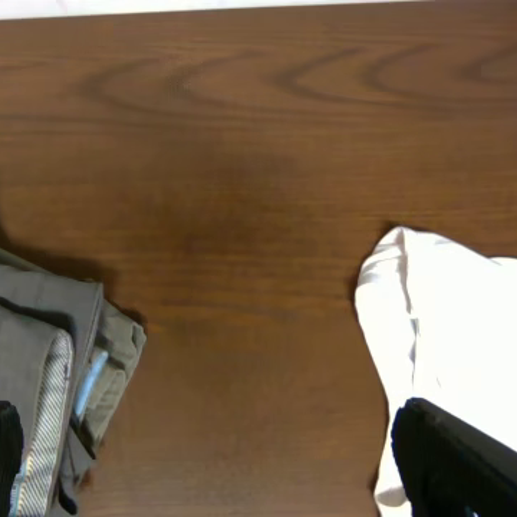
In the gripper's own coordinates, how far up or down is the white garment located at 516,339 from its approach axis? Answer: Down by 6.1 inches.
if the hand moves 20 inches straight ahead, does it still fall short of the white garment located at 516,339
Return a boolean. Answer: False
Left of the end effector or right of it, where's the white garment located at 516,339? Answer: Right.
